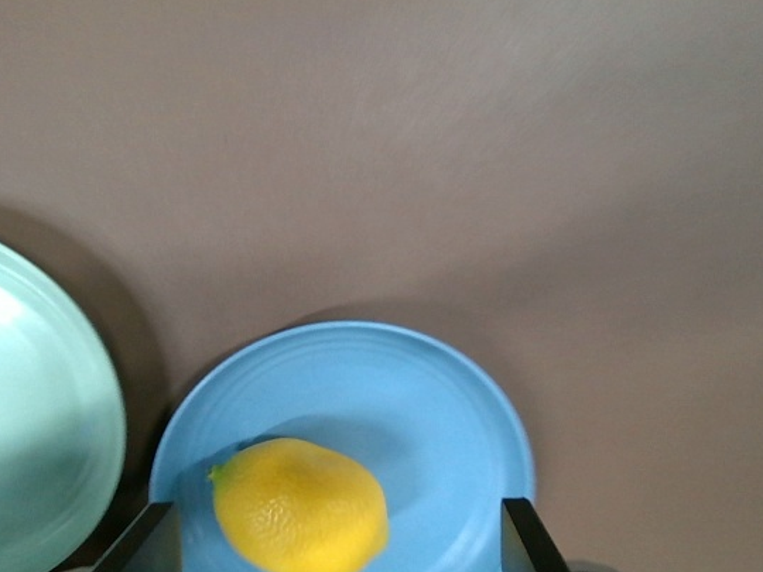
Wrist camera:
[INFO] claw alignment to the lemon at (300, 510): 0.024 m to the left; 0.044 m down.
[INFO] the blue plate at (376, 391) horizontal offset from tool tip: 0.011 m to the right.
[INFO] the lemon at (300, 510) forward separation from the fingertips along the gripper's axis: 0.085 m.
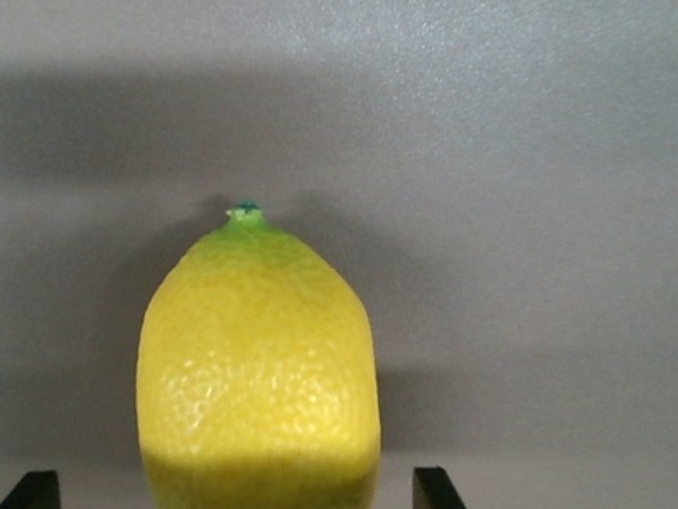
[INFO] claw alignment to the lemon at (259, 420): 0.007 m to the right; 0.030 m up.
